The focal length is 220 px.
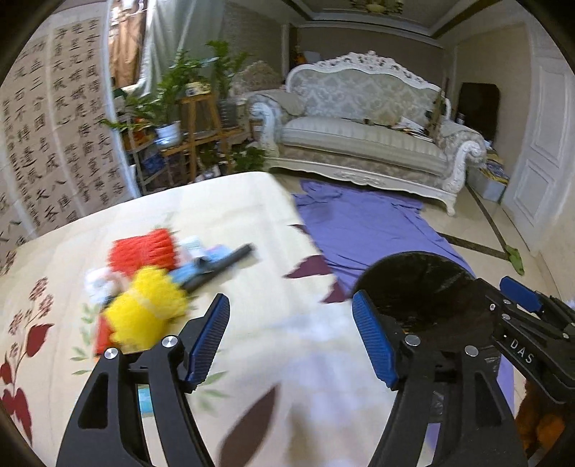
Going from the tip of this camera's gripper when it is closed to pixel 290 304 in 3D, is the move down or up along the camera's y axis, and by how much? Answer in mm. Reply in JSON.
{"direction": "down", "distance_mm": 21}

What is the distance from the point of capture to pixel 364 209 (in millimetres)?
1396

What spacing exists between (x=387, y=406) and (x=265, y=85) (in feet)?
12.566

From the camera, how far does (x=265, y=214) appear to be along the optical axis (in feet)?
0.954

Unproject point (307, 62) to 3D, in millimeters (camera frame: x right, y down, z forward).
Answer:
(406, -4190, 3885)

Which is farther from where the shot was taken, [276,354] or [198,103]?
[198,103]

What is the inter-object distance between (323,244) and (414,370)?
43.48 inches

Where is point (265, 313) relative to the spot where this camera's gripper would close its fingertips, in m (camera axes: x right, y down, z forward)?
(-0.021, 0.027, 0.052)

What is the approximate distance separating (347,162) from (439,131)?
86.8 cm

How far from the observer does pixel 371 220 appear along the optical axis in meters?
1.309

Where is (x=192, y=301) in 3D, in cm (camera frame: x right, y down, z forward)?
(-9.3, 5.7, 18.9)

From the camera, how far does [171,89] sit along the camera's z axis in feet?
2.928

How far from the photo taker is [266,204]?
1.018ft

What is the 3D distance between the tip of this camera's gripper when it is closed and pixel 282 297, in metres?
0.065

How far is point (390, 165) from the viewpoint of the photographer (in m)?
1.388

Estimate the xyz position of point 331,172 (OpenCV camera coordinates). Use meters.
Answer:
(0.309, -0.517, 1.582)

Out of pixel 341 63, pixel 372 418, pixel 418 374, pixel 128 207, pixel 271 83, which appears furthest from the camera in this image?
pixel 271 83

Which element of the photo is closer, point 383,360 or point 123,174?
point 383,360

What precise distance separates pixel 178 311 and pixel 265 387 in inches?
3.76

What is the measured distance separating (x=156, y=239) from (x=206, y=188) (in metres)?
0.190

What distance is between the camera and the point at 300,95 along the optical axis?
5.937ft

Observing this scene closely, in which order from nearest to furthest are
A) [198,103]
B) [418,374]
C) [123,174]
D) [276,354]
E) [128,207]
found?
[418,374]
[276,354]
[128,207]
[123,174]
[198,103]

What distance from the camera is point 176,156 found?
4.600 ft

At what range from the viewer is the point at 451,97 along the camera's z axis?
8.686 feet

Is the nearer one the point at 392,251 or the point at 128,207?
the point at 128,207

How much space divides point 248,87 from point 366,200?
2.488 m

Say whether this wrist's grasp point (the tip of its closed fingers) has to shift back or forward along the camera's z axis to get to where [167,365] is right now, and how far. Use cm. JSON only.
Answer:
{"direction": "back", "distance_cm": 7.3}
